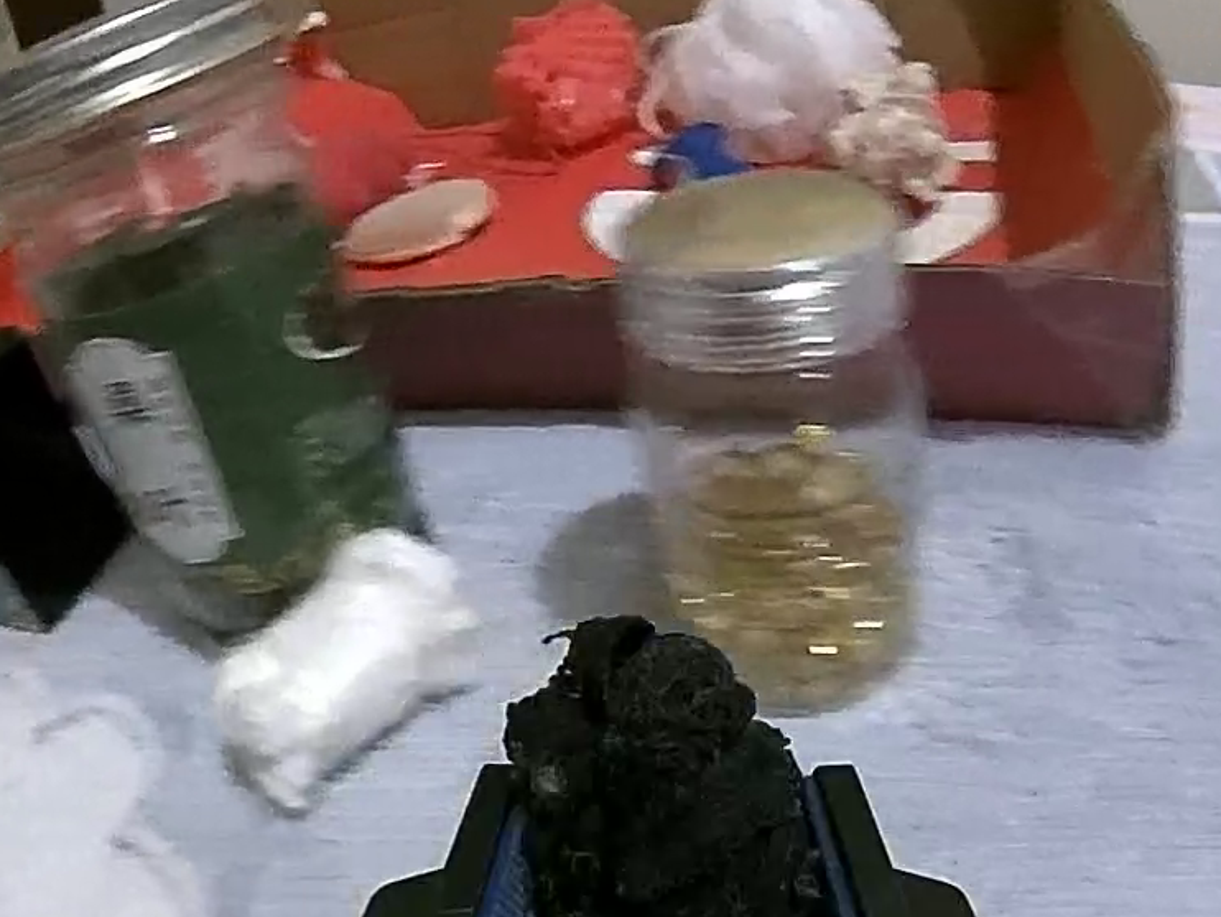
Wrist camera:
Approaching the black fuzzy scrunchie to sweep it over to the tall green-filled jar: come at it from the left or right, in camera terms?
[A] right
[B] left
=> A
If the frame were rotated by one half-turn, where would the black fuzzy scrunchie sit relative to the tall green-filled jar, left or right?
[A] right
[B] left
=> B
